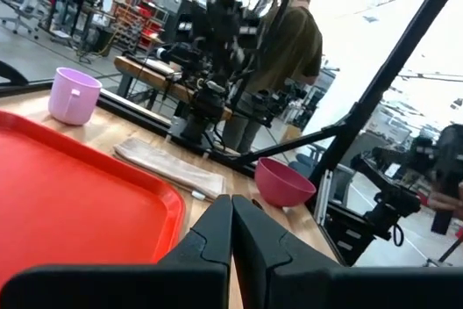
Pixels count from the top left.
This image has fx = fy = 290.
- object width the bowl: 14 cm.
- deeper object, the tray vs the bowl: The bowl.
